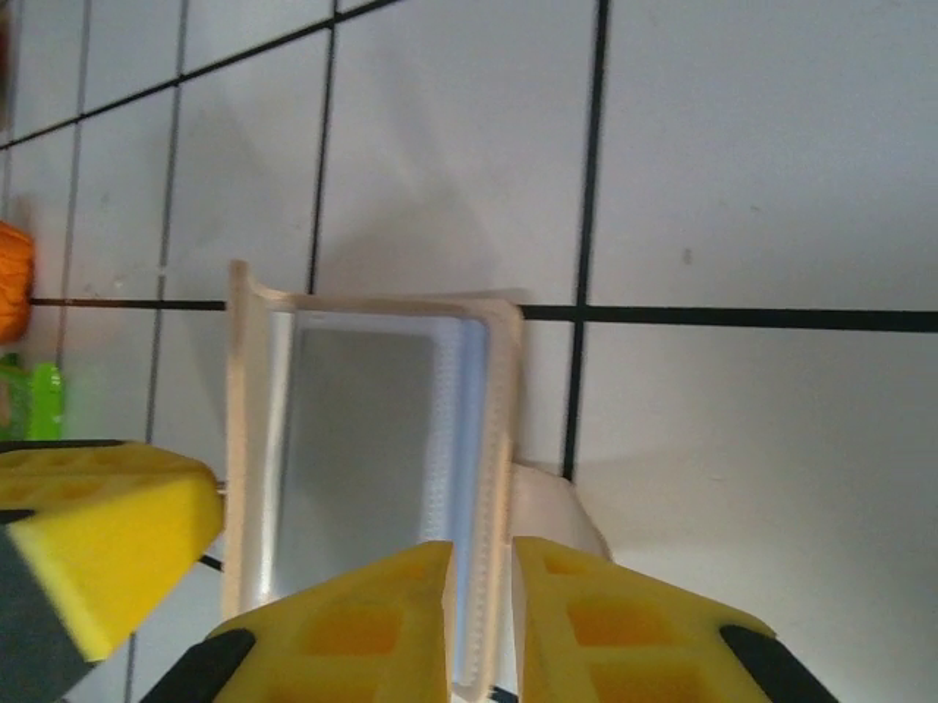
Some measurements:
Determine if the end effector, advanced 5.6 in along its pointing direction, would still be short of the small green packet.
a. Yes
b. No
a
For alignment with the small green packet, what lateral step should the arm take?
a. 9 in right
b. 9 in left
b
